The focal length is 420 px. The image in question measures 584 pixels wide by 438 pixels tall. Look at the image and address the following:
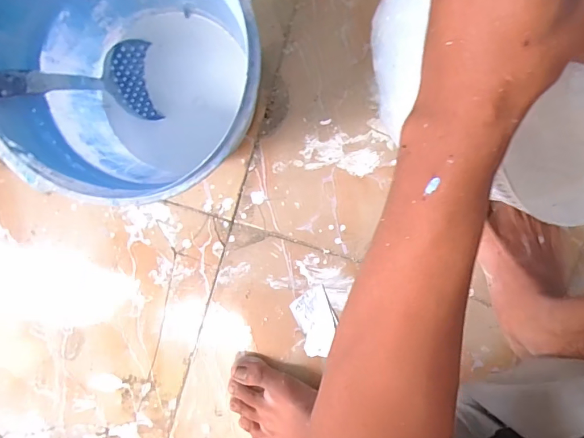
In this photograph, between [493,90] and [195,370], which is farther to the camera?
[195,370]

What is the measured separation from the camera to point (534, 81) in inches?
8.40

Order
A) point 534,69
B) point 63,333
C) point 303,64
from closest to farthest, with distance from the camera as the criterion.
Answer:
point 534,69 < point 303,64 < point 63,333

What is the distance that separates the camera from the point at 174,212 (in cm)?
51.4

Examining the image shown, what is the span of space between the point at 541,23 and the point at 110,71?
1.256ft

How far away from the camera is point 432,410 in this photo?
235 mm

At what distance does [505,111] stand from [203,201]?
36.8cm

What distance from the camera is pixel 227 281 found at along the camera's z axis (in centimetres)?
53.1

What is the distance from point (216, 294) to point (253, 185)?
14.8 cm

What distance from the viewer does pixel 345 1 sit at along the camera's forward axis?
1.558ft

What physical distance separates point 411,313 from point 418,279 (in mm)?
19

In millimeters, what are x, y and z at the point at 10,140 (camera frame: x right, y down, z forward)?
(-211, -59, 308)

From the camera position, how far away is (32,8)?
0.339 meters

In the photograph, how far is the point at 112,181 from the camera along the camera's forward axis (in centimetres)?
36.3

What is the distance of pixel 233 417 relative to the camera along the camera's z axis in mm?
555

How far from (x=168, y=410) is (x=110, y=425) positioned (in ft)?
0.287

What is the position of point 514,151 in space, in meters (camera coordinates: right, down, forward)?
(0.245, -0.075, 0.471)

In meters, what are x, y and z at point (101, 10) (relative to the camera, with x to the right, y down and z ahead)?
(-0.186, -0.204, 0.404)

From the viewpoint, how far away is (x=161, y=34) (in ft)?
1.491

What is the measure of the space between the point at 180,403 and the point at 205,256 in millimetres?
206

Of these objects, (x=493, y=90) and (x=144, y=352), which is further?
(x=144, y=352)

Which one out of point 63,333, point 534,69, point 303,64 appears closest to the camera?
point 534,69

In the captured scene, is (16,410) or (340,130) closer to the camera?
(340,130)
